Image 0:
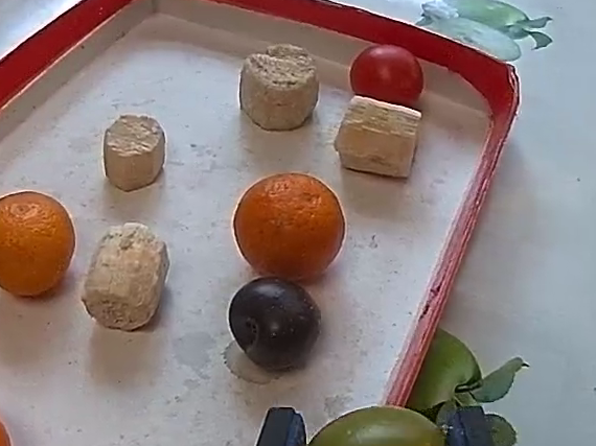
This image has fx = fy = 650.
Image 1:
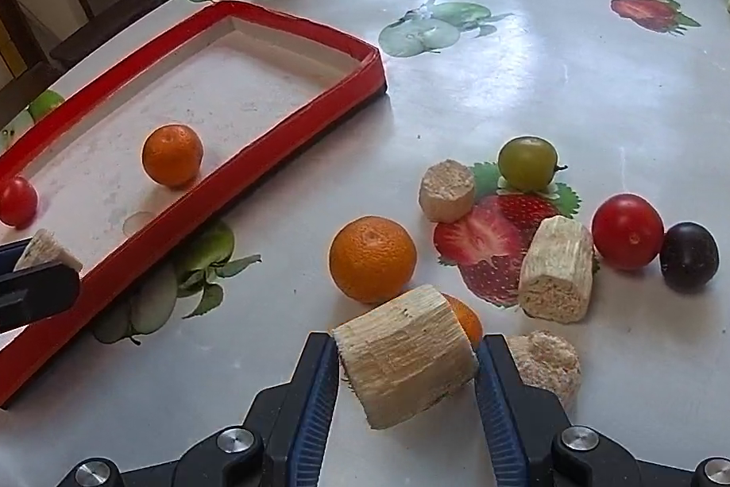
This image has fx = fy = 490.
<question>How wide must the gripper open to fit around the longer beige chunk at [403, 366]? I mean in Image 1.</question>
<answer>29 mm</answer>
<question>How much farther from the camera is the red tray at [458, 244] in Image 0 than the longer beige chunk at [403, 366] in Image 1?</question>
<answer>101 mm</answer>
